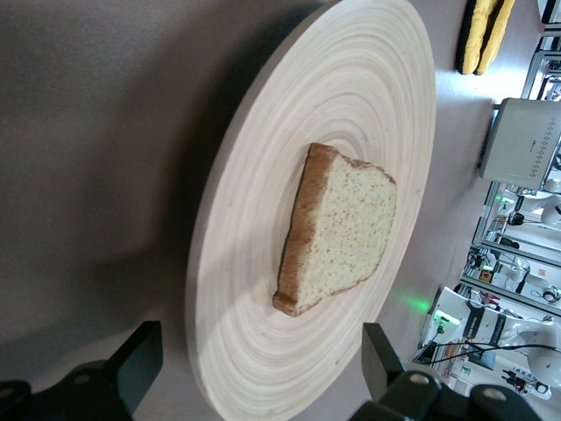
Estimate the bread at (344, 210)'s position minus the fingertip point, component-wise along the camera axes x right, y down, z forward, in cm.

5.5, -6.5, 8.6

